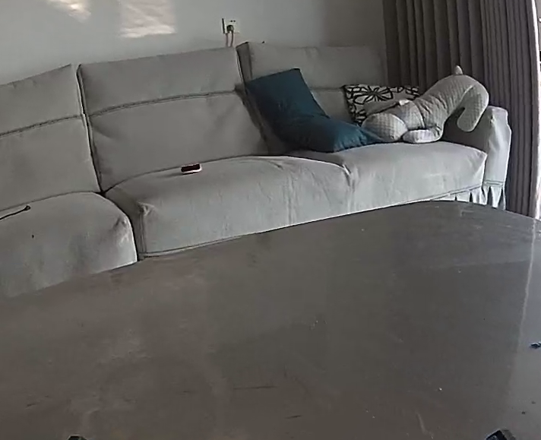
Input: I'd like to know which is nearer the camera: the bench at (x=291, y=361) or pixel (x=314, y=23).
Output: the bench at (x=291, y=361)
Input: Which one is more distant from the lens: pixel (x=87, y=207) or pixel (x=401, y=419)?
Output: pixel (x=87, y=207)
Input: From the camera's point of view, is pixel (x=154, y=404) more than 76 centimetres away?
Output: no
Input: How far away from the viewer does pixel (x=473, y=373) sit? No need to be exact. Spell it out.
Output: thirty-four centimetres
Input: Estimate the distance between the camera and pixel (x=162, y=45). No need to be exact. Spell it out.
Output: two hundred ten centimetres
Input: If you stretched a string from pixel (x=311, y=115) straight to the bench at (x=291, y=361), how long would it be? No need to be exact. Spell it out.
Output: one hundred sixty-eight centimetres
Input: Can you tell how far pixel (x=311, y=115) is from the camera? No need to be exact. Spell it out.
Output: one hundred ninety-six centimetres
